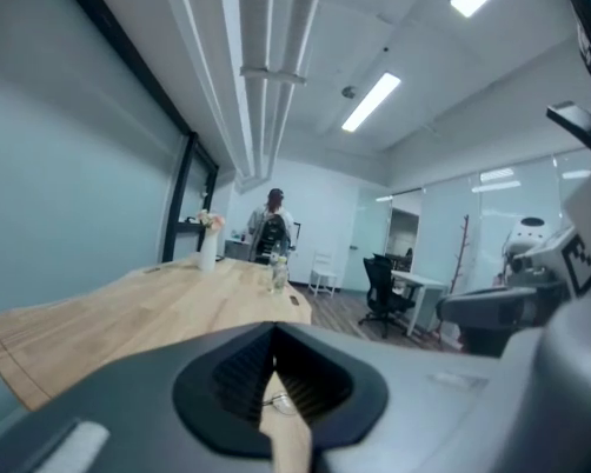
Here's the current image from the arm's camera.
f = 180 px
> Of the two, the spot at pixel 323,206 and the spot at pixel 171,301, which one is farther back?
The spot at pixel 323,206 is further away.
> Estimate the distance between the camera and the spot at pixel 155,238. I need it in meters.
I'd say 1.23 m.
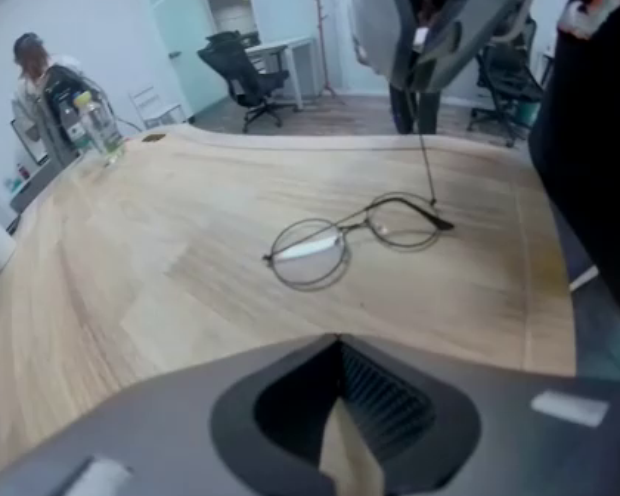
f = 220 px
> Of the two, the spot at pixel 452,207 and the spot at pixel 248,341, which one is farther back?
The spot at pixel 452,207 is further away.
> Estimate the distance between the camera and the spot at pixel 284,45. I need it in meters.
I'd say 1.70 m.
